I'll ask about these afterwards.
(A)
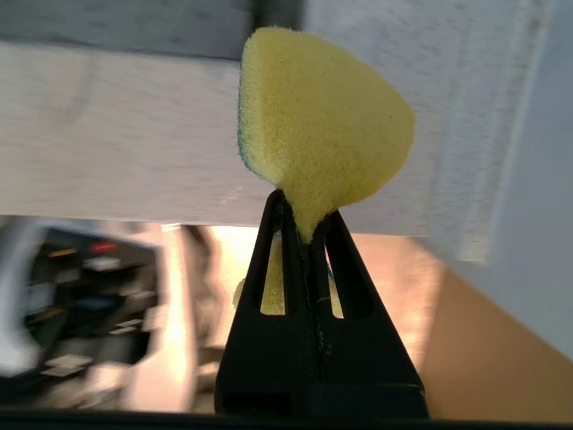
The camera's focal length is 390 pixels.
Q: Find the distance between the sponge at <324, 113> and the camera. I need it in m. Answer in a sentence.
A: Its depth is about 0.113 meters.
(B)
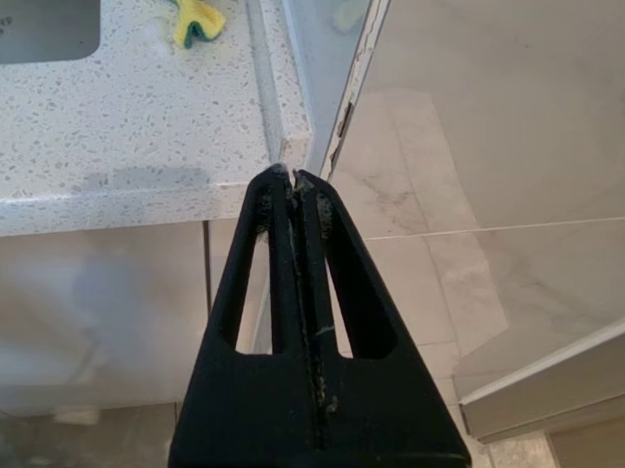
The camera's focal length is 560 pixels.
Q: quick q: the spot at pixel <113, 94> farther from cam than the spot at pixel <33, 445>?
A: No
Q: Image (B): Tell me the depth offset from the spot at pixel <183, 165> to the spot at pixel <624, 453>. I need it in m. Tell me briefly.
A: By about 0.642 meters.
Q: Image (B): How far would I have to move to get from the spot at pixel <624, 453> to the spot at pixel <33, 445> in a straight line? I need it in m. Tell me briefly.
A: Around 0.981 meters.
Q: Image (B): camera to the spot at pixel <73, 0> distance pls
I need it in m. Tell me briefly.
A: Around 0.607 meters.
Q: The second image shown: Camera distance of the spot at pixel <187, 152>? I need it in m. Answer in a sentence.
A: I'd estimate 0.301 meters.
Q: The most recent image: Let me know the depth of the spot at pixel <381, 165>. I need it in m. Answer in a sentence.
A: Its depth is about 0.274 meters.
